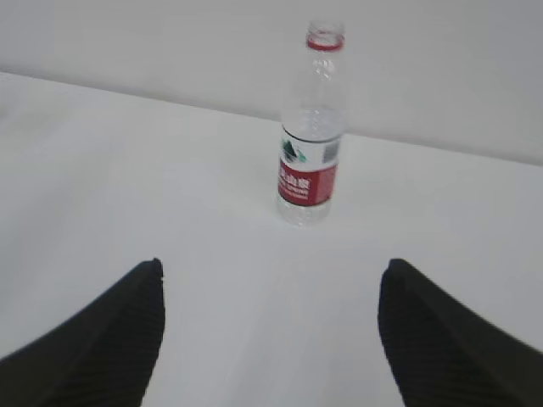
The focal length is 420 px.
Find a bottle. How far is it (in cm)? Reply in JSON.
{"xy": [314, 120], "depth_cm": 37.7}
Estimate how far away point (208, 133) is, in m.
0.599
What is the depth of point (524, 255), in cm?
44.4
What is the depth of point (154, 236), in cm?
45.4
